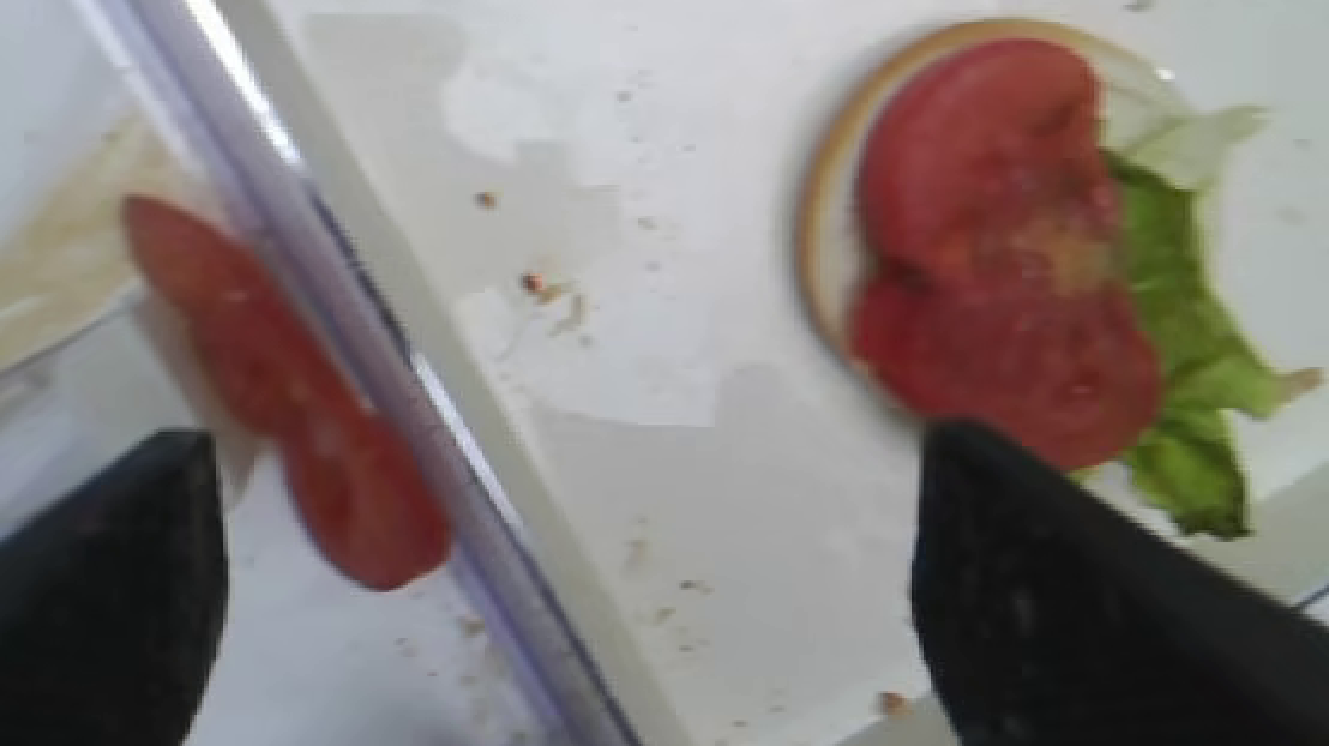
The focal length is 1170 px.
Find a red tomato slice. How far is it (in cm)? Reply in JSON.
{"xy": [365, 507], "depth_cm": 21.8}
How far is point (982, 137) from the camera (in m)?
0.236
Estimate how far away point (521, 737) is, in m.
0.272
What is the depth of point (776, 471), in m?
0.269
